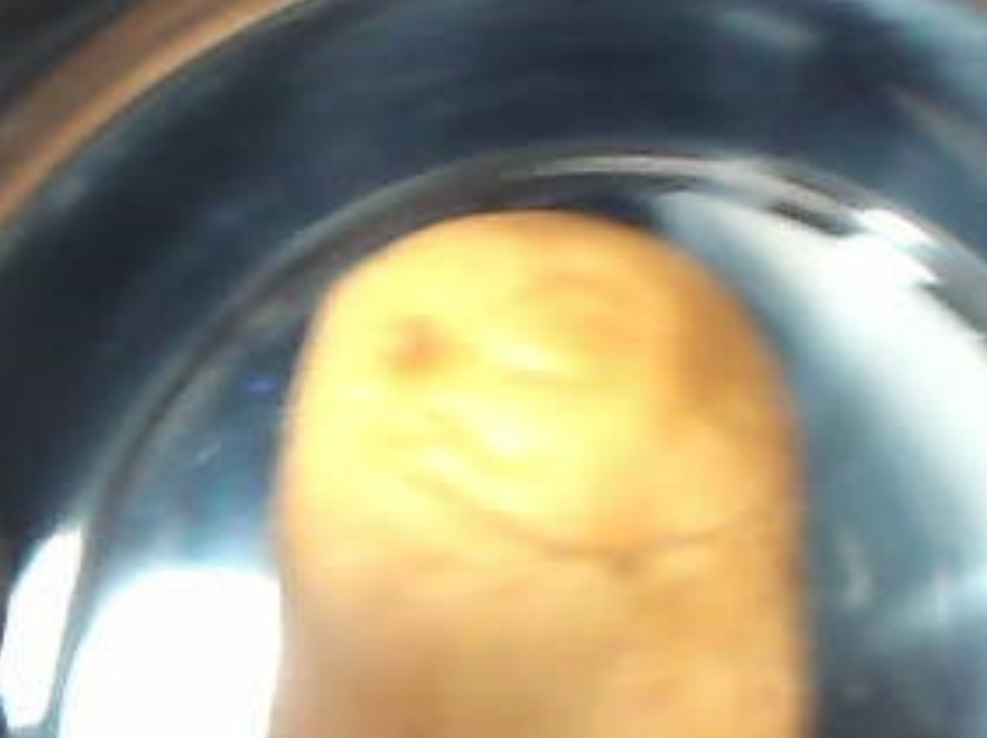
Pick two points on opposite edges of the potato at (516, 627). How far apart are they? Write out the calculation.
Physical size ≈ 4.7 cm
Edge pixels: (285, 627), (803, 627)
Size in pixels = 803 - 285 = 518 px
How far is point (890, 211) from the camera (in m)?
0.179
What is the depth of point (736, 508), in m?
0.142
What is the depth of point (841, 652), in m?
0.169
